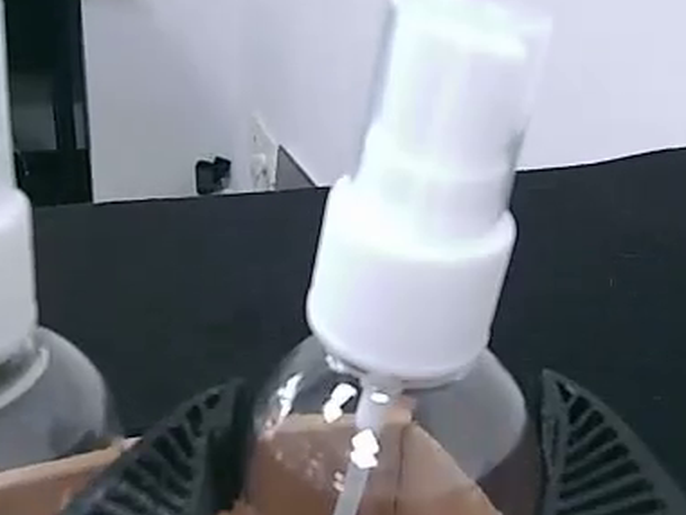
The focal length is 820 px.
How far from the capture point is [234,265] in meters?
0.327

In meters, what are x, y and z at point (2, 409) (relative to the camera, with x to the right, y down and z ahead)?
(-0.046, 0.020, 0.112)

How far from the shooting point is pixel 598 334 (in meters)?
0.307

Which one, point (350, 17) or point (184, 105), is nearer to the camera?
point (350, 17)

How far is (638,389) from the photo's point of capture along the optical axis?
28.1cm

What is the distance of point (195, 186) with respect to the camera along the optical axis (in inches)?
70.28

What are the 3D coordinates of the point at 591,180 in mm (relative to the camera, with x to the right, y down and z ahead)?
(126, -39, 410)

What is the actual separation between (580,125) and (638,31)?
8.9cm

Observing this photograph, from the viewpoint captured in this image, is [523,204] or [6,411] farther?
[523,204]

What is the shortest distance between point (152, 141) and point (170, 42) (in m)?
0.228

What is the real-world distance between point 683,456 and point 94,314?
0.204m

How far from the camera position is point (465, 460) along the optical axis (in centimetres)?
10.8

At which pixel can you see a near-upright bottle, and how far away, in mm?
[389,447], 106 mm

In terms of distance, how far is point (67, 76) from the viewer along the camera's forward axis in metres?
1.662

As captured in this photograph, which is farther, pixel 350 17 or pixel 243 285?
pixel 350 17

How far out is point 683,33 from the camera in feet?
1.650

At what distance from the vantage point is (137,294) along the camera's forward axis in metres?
0.305

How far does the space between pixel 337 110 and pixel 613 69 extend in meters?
0.543
